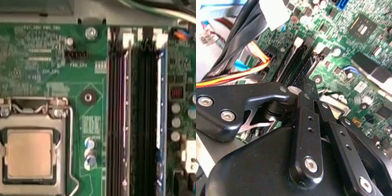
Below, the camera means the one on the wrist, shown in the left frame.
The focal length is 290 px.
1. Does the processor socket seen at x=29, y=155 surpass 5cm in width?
no
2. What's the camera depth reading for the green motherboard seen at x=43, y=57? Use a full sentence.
Measured from the camera, the green motherboard seen at x=43, y=57 is 20cm away.
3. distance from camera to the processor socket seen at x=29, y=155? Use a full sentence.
Relative to the camera, the processor socket seen at x=29, y=155 sits at a depth of 19cm.
